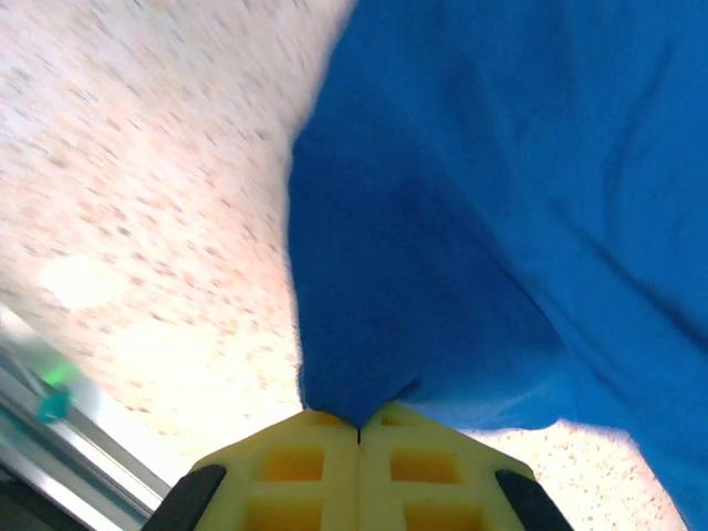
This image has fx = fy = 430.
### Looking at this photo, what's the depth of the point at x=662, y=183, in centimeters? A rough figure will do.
approximately 24cm

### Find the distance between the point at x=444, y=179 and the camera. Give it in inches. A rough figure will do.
approximately 8in

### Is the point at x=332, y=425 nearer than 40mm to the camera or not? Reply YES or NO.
NO

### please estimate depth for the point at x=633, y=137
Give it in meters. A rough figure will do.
approximately 0.23m

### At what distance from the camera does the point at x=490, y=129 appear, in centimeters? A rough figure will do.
approximately 21cm

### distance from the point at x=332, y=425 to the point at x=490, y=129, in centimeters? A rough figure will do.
approximately 18cm

